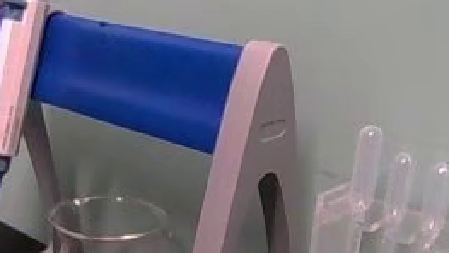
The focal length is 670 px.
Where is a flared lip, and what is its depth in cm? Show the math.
Position in the image: (152, 209)
Opposite edges: (48, 218), (166, 218)
Span in the image = 166 - 48 = 118 px
Real span ≈ 9.3 cm
Depth = focal length * real span / span in the image = 670 * 9.3 / 118 = 52.8 cm
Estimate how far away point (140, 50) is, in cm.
45.6
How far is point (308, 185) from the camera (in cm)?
50.2
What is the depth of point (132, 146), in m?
0.62
